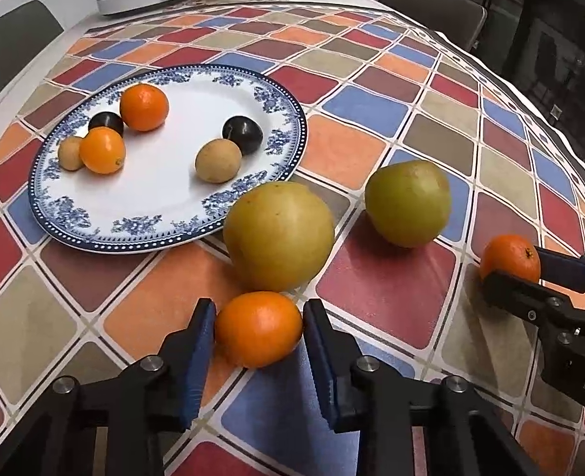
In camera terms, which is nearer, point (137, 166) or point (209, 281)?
point (209, 281)

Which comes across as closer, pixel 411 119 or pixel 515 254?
pixel 515 254

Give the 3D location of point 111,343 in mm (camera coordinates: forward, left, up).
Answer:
(122, 86, -52)

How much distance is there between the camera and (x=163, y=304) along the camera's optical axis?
13.8cm

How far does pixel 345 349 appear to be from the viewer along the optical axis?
8.9 cm

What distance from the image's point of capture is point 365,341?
13.7cm

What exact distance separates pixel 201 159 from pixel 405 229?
0.392 feet

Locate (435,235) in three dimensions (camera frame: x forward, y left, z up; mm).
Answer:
(150, -77, 1)

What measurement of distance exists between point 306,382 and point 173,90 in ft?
0.855

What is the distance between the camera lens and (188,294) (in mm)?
142

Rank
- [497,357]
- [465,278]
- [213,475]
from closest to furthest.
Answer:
[213,475]
[497,357]
[465,278]

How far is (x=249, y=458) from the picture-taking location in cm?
10.2

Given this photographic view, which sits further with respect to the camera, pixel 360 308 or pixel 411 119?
pixel 411 119

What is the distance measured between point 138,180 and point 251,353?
0.455 ft

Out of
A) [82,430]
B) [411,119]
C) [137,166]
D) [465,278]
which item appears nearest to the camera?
[82,430]

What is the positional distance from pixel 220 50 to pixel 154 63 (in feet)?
0.277

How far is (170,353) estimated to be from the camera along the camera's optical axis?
0.082 metres

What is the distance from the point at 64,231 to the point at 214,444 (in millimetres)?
140

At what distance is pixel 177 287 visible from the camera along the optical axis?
5.66 inches

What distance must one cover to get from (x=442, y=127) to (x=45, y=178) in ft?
1.124

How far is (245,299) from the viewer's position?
11.5 centimetres

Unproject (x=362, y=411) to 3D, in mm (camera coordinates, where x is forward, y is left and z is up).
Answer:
(67, -19, -43)

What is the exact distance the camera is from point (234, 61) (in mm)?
296
